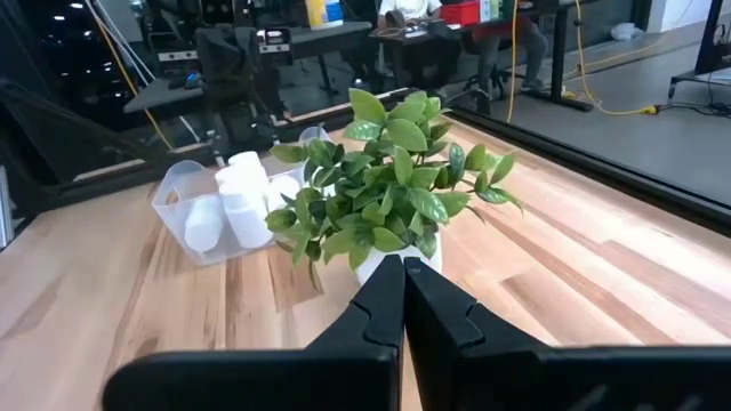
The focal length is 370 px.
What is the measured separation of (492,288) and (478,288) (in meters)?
0.012

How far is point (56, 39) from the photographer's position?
8.455 ft

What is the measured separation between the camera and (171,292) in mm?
366

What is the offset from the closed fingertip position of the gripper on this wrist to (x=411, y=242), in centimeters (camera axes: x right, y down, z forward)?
(1.3, 0.2, 11.0)

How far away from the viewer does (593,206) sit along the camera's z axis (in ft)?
1.217

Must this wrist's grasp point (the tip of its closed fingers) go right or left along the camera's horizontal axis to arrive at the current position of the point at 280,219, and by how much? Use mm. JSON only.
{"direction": "left", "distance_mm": 75}

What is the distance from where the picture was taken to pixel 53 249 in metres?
0.492

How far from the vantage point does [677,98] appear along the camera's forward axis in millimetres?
2951

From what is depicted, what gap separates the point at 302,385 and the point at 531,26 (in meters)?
3.927

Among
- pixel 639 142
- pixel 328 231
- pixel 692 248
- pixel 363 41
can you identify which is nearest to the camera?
pixel 328 231

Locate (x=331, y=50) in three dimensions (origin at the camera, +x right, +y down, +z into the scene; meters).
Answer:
(-0.134, -0.532, 1.253)

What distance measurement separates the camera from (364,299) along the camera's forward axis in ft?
0.251

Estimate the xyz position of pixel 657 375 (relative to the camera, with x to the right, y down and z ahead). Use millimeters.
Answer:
(28, 16, 36)

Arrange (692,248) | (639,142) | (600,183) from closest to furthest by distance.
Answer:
(692,248)
(600,183)
(639,142)

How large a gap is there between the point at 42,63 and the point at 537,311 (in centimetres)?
342.4

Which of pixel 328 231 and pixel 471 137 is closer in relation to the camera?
pixel 328 231

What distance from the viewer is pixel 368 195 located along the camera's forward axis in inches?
8.63

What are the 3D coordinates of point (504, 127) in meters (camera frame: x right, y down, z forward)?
(0.203, -0.122, 0.564)

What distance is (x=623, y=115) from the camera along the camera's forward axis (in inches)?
114.48

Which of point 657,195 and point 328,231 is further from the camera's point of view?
point 657,195

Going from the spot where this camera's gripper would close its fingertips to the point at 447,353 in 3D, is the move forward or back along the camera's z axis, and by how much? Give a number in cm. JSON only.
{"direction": "back", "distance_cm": 4.5}

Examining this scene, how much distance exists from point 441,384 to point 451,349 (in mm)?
11

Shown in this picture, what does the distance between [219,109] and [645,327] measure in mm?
641

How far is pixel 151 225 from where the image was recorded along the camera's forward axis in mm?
506

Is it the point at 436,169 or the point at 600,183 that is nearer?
the point at 436,169

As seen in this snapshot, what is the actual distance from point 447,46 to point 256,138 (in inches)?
121.98

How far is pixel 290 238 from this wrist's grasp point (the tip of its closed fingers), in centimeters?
16.0
